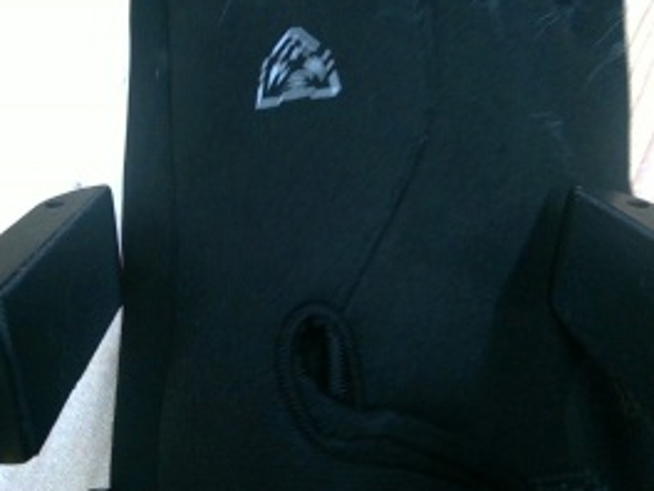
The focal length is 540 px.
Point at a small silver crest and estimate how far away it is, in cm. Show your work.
Position in the image: (296, 68)
Edge pixels: (260, 71), (333, 59)
Span in pixels = sqrt((333 - 260)**2 + (71 - 59)**2) = 74 px
Physical span ~ 1.5 cm
Distance = focal length * physical span / span in pixels = 540 * 1.5 / 74 = 10.9 cm
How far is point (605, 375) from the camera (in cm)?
9.6
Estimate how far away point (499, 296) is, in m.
0.100
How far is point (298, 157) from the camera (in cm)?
10.4
